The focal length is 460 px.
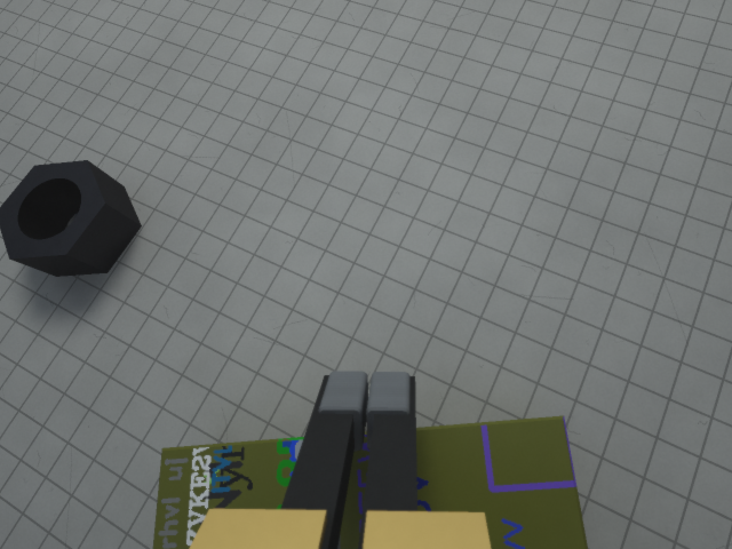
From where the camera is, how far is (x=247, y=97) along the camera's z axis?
206 mm

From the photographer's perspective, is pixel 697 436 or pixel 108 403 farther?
pixel 108 403

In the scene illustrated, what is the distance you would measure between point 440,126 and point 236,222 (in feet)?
0.294

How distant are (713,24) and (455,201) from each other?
0.127m

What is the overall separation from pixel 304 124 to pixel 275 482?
137 millimetres

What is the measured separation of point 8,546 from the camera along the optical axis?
0.537 feet

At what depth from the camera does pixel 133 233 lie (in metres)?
0.193

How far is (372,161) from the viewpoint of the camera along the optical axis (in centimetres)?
18.3

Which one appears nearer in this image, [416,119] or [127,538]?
[127,538]

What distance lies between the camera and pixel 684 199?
153 millimetres

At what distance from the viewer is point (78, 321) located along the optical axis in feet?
0.612

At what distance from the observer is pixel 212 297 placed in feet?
0.585

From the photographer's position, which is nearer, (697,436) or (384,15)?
(697,436)

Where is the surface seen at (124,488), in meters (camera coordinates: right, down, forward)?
(-0.080, 0.071, 0.162)

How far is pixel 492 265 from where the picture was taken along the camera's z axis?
0.524 feet

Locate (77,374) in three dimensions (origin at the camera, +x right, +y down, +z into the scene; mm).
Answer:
(-105, 37, 179)

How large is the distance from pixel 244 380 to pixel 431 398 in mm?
66
